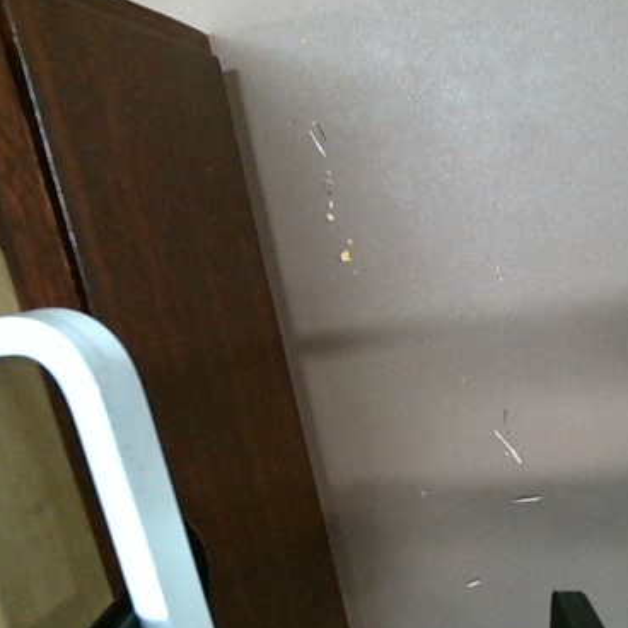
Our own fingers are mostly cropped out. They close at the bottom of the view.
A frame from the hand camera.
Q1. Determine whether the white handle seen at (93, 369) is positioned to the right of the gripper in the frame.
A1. No

